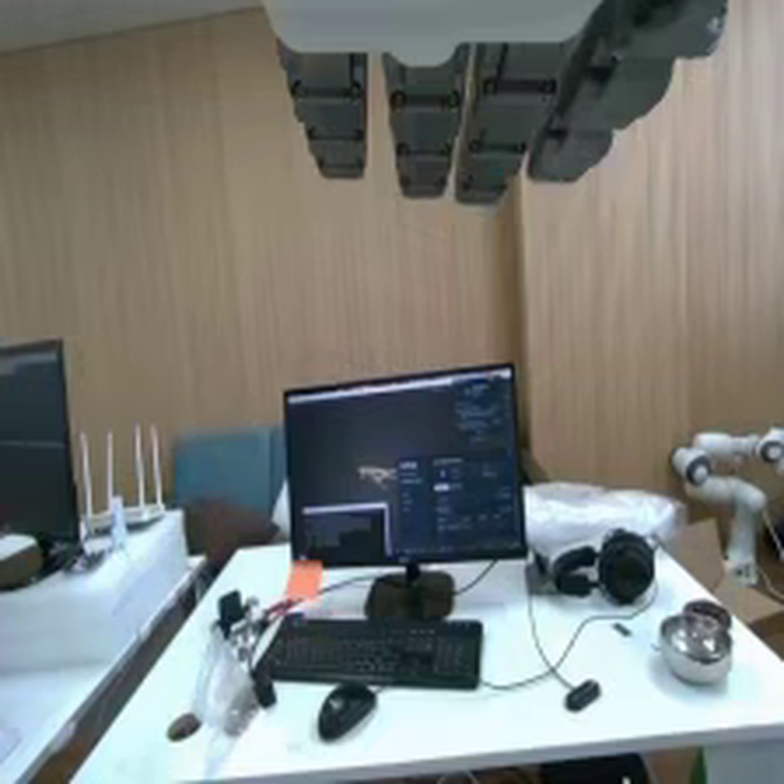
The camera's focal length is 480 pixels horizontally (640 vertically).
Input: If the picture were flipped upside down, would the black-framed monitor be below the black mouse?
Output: yes
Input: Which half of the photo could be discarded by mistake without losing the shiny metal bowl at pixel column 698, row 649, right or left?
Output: left
